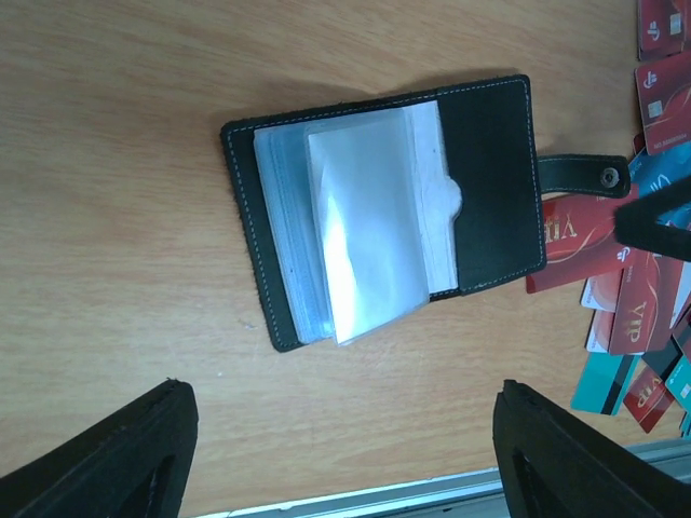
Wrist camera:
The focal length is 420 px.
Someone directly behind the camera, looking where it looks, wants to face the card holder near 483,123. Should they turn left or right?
Right.
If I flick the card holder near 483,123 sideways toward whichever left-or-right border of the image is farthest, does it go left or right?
Left.
